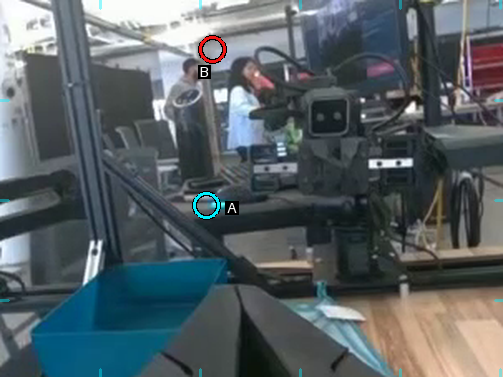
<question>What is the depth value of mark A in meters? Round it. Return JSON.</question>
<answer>{"answer_m": 1.2}</answer>
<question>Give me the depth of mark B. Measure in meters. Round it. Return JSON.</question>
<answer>{"answer_m": 4.4}</answer>
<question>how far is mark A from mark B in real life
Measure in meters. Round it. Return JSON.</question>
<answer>{"answer_m": 3.4}</answer>
